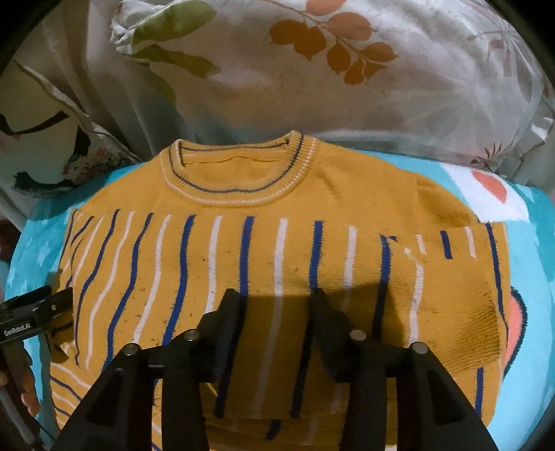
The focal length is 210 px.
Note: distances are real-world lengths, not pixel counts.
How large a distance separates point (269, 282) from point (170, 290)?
0.066 m

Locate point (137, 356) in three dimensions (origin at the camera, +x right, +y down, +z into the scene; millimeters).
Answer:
(-53, 46, 61)

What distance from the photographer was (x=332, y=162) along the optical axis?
0.511 ft

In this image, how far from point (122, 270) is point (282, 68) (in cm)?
19.5

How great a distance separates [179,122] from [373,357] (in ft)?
1.006

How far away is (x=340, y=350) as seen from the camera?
0.232 ft

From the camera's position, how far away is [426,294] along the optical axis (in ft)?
0.333

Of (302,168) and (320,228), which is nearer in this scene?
(320,228)

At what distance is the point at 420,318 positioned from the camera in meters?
0.097

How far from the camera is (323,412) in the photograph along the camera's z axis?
8.3 cm

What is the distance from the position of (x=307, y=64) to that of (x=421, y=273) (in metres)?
0.158

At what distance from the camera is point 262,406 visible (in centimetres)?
8.7

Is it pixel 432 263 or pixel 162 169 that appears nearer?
pixel 432 263

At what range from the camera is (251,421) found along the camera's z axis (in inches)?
3.33

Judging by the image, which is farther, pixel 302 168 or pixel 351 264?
pixel 302 168

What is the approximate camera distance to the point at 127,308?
122 millimetres

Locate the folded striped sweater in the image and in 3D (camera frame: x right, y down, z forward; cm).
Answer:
(278, 250), at (0.2, 0.7, 12.3)

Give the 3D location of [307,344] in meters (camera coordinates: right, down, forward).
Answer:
(0.018, 0.055, 0.101)
